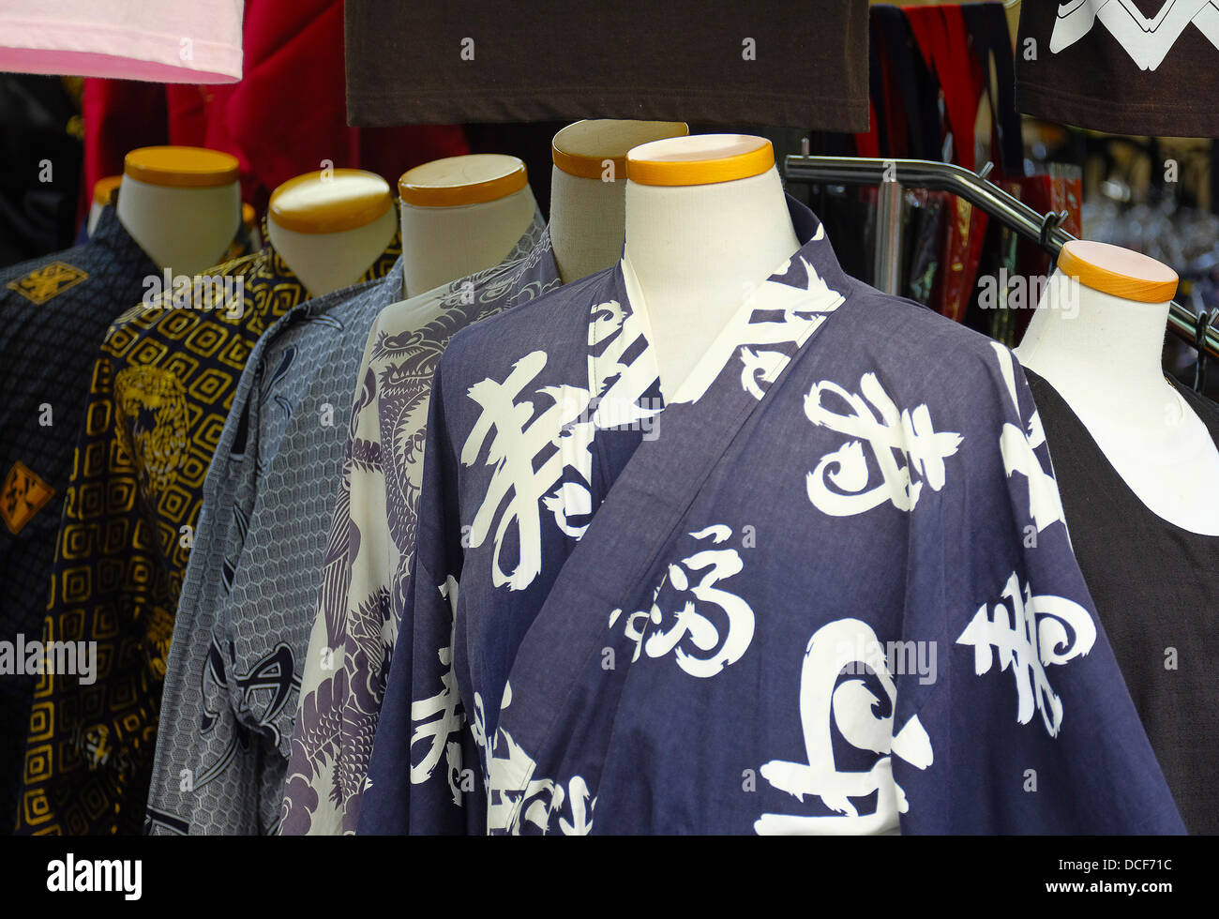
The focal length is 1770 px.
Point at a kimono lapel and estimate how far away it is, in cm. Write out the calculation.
Location: (654, 485)
Edge pixels: (492, 826), (809, 212)
Apparent size = √((809 - 492)² + (826 - 212)²) = 691 px
True size ≈ 50.7 cm
Distance = focal length × true size / apparent size = 1770 × 50.7 / 691 = 129.9 cm
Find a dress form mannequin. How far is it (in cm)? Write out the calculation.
Location: (701, 239)
Edge pixels: (665, 398), (726, 134)
Apparent size = √((726 - 665)² + (398 - 134)²) = 271 px
True size ≈ 20.9 cm
Distance = focal length × true size / apparent size = 1770 × 20.9 / 271 = 136.5 cm
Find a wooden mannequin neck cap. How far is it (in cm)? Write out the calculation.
Location: (699, 159)
Edge pixels: (626, 166), (773, 154)
Apparent size = √((773 - 626)² + (166 - 154)²) = 147 px
True size ≈ 11.3 cm
Distance = focal length × true size / apparent size = 1770 × 11.3 / 147 = 136.1 cm
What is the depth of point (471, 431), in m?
1.426
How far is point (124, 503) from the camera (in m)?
1.941
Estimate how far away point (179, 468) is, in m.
1.890
